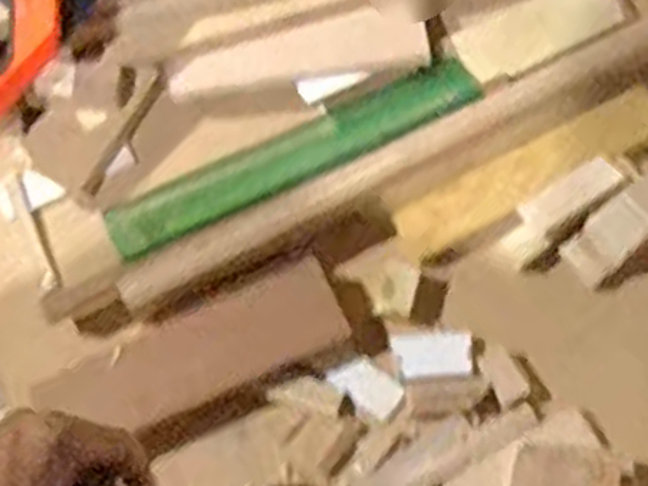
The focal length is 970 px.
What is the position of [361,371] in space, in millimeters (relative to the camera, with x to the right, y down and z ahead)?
(23, 80, 606)

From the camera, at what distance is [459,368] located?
0.60m

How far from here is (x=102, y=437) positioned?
490 mm

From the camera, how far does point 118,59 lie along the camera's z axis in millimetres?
661

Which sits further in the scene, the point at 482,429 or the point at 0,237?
the point at 0,237

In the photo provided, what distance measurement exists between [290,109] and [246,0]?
0.270 ft

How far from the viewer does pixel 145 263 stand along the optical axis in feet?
1.98

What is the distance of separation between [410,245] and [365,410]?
0.366 ft

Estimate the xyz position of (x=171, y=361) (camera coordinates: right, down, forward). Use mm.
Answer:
(-90, 71, 586)

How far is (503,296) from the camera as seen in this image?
62.2cm

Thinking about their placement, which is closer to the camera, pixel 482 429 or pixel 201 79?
pixel 482 429

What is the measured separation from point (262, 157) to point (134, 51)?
0.376 feet

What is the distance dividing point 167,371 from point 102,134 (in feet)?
0.57

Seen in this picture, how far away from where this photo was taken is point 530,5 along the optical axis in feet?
2.24

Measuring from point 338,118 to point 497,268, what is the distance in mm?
145

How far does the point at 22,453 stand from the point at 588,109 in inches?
16.20

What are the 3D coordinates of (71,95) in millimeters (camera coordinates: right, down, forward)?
(-165, -97, 650)

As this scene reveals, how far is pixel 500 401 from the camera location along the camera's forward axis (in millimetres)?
589

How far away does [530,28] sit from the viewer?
0.68 m

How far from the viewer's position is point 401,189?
631mm
